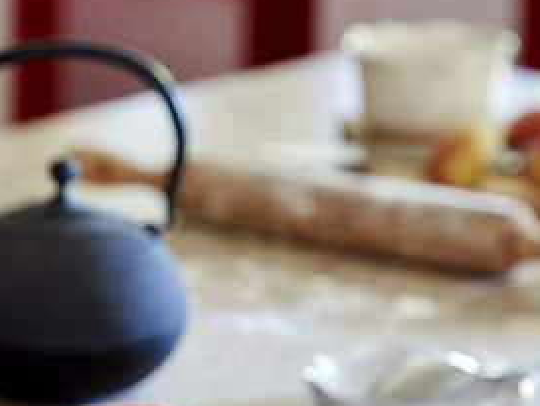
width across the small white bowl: 0.1 metres
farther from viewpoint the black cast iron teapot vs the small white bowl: the small white bowl
